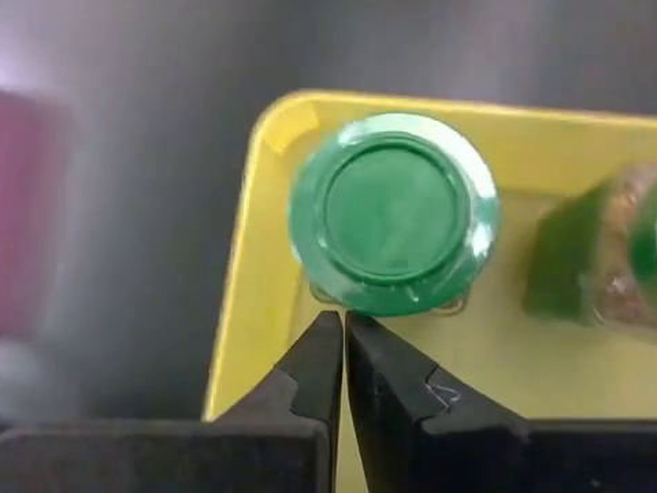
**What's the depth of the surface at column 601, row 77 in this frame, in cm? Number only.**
19.5

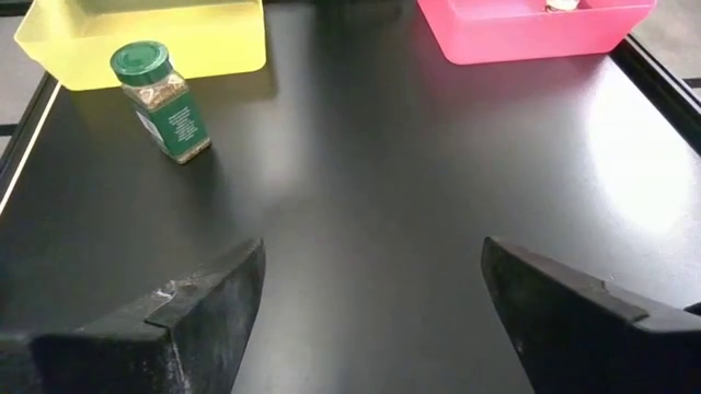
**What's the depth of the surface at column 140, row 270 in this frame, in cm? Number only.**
29.6

